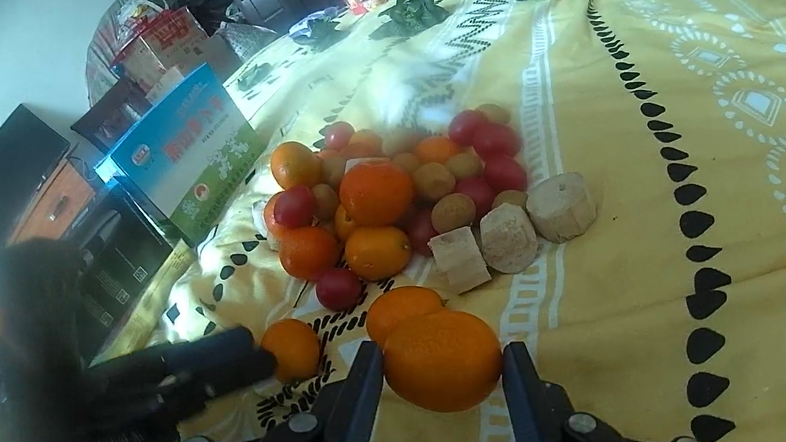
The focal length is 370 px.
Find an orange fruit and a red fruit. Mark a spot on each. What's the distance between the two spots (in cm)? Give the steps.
Orange fruit: pixel (444, 356), depth ≈ 11.2 cm
Red fruit: pixel (338, 289), depth ≈ 21.3 cm
Difference across the image ≈ 6.2 cm
Depth difference = 21.3 - 11.2 = 10.1 cm
Distance = √(difference across the image² + depth difference²) = √(6.2² + 10.1²) = 11.9 cm
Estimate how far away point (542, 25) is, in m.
0.36
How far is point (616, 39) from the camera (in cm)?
28.3
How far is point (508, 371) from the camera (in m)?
0.11
